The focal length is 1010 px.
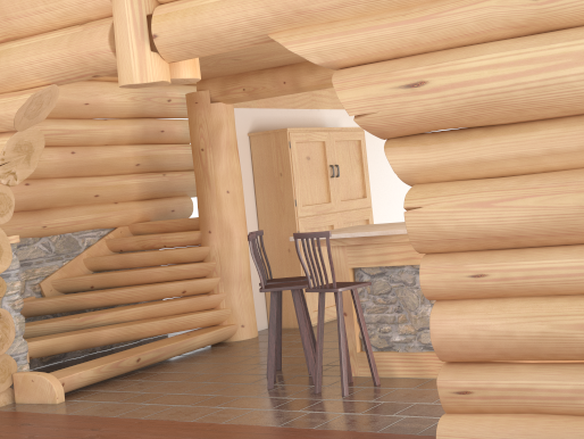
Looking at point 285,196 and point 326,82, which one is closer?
point 326,82

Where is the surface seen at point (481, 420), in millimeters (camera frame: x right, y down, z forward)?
(1181, 1250, 6305)

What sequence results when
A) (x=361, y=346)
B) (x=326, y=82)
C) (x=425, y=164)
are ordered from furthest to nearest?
1. (x=326, y=82)
2. (x=361, y=346)
3. (x=425, y=164)

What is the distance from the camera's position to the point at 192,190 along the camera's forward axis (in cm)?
1331

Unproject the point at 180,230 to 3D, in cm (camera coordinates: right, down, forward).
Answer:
(-134, 13, 1214)

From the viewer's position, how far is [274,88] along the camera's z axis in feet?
36.5

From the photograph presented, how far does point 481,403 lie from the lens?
632cm

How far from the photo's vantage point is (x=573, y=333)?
5.88m

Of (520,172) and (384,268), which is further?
(384,268)

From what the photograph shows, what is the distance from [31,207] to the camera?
1118cm

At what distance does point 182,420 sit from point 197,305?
3709mm

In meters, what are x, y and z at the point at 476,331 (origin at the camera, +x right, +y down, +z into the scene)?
(1.15, 0.69, 6.25)

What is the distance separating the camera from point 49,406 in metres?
8.95

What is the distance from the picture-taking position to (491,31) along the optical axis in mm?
6146

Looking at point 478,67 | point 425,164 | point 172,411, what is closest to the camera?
point 478,67

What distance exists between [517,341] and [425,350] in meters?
2.41

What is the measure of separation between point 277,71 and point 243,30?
153 inches

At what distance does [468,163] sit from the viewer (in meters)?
6.31

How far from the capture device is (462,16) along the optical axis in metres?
6.18

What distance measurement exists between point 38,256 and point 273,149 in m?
3.01

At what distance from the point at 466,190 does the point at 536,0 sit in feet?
4.04

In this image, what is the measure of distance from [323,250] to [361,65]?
5930 millimetres

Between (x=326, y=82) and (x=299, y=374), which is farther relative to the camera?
(x=326, y=82)
